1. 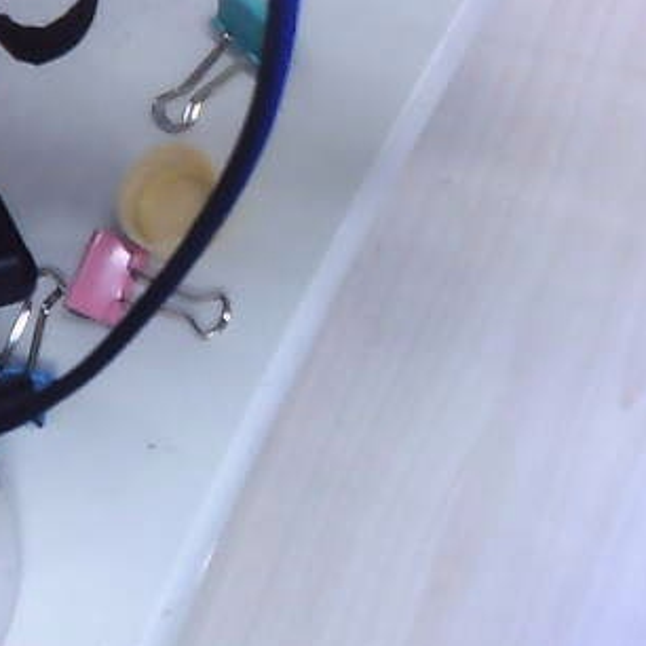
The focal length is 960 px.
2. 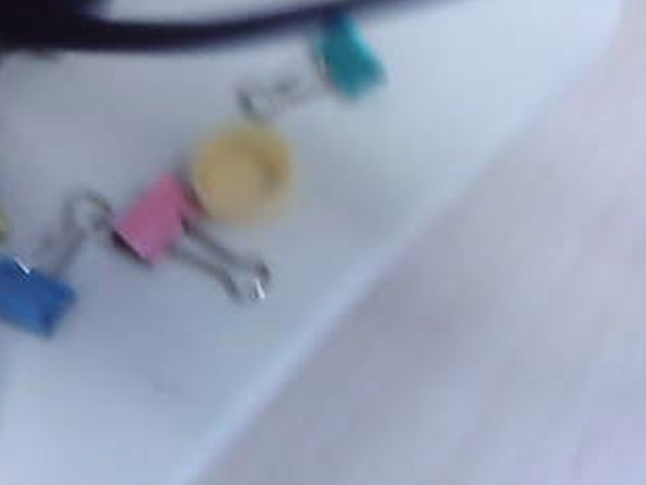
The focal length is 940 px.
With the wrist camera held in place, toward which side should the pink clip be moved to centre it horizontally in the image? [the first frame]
right
